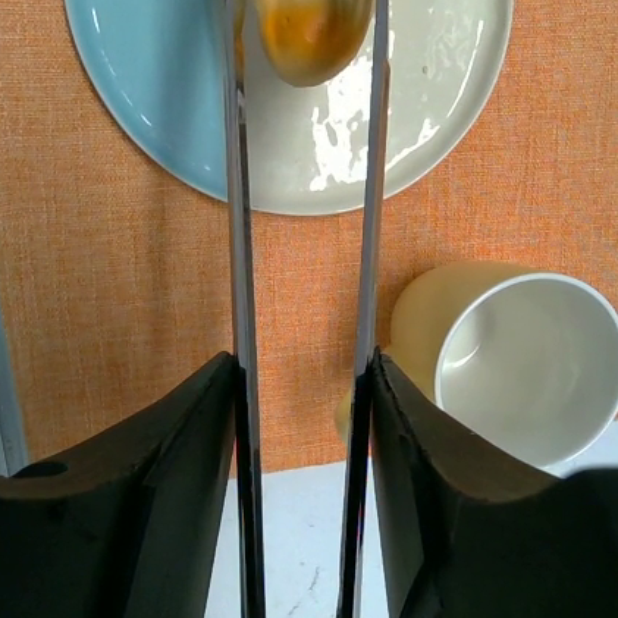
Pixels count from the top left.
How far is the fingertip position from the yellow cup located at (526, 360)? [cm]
The yellow cup located at (526, 360) is 16.2 centimeters away.
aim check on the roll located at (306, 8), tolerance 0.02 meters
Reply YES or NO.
NO
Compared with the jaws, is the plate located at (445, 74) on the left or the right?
Right!
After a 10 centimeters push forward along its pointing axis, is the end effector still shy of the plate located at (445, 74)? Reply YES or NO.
YES
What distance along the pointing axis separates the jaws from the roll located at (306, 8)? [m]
0.113 meters in the pointing direction.
